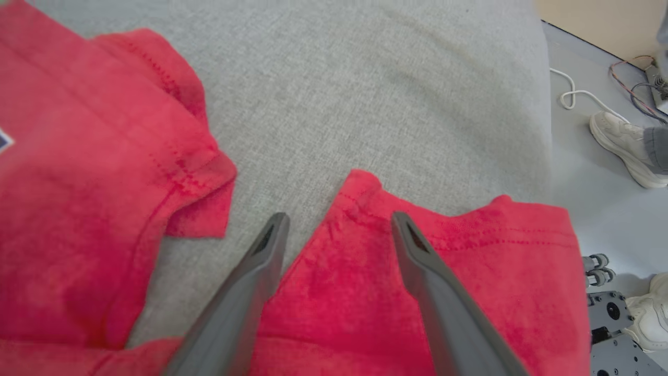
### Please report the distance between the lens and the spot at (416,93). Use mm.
149

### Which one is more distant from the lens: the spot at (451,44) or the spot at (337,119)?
spot at (451,44)

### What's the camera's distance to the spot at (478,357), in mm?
52

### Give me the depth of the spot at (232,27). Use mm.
148

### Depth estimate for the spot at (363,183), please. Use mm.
109

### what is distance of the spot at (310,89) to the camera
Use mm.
134

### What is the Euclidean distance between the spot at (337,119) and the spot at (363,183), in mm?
40

